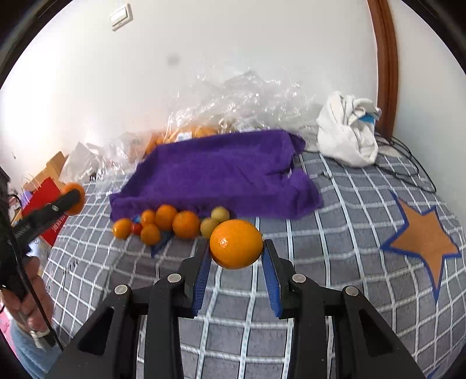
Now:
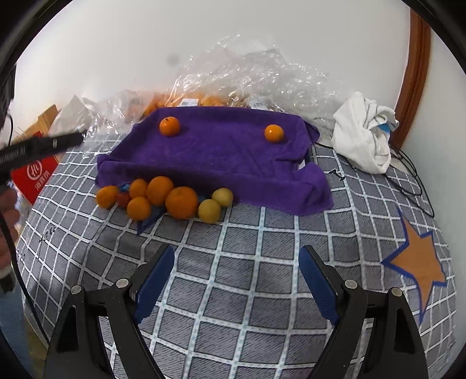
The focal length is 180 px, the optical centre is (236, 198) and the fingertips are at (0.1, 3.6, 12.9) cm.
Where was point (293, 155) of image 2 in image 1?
[280, 166]
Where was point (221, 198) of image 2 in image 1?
[218, 215]
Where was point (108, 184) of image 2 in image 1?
[122, 217]
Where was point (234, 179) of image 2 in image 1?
[230, 197]
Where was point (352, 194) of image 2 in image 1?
[340, 189]
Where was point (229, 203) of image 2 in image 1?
[227, 218]
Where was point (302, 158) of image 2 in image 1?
[288, 168]
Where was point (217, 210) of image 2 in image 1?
[216, 226]
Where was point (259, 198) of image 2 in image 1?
[254, 210]
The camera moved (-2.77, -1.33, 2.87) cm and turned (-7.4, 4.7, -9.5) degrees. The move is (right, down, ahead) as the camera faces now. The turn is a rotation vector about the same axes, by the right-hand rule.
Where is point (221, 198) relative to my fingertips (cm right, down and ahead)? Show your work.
Same point in image 1: (218, 215)
Lens distortion: small
Corrected for the turn = (218, 215) rotated by (7.4, -4.7, 9.5) degrees = (202, 187)
Shift in x = 202 - 221 = -19 px
Pixels from centre = 202 - 236 = -34 px
Depth = (focal length * move right - pixels from centre * move ahead) / shift = (180 * (-2.77) - (-34) * 2.87) / (-19) = (-498.6 - (-97.58)) / (-19) = -401.02 / (-19) = 21.1 cm
Right of the camera = (x - centre x) * depth / focal length = (221 - 236) * 21.1 / 180 = -1.8 cm
Down from the camera = (y - centre y) * depth / focal length = (198 - 198) * 21.1 / 180 = 0.0 cm
From the fingertips = (right, down, depth) - fingertips = (-1.8, 0.0, 21.1) - (0.1, 3.6, 12.9) = (-1.9, -3.6, 8.2) cm
Between the fingers? no
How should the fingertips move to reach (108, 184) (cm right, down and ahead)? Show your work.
Same point in image 1: (122, 217)
Lens distortion: too large to triangulate
Depth ≈ 24.6 cm
Right of the camera ≈ -21.4 cm
Down from the camera ≈ -2.4 cm
From the fingertips = (right, down, depth) - fingertips = (-21.4, -2.4, 24.6) - (0.1, 3.6, 12.9) = (-21.5, -6.0, 11.7) cm
Between the fingers? no
